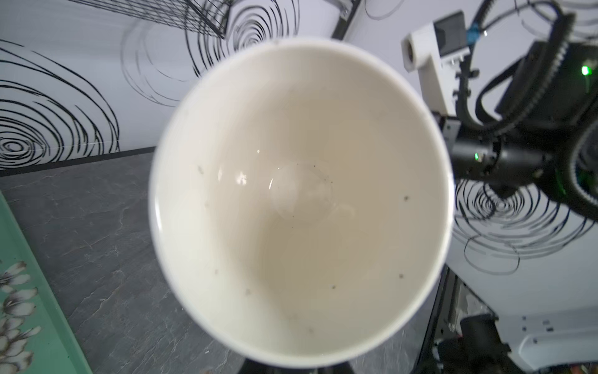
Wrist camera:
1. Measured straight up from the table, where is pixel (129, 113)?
~66 mm.
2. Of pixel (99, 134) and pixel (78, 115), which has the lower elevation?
Pixel (99, 134).
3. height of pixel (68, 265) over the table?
~0 mm.
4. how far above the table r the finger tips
~308 mm.
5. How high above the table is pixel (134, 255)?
~0 mm.
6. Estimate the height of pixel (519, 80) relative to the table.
~418 mm.
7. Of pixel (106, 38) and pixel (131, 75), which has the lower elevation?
Pixel (131, 75).
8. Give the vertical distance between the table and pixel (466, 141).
~363 mm.
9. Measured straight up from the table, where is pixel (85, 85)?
~123 mm.
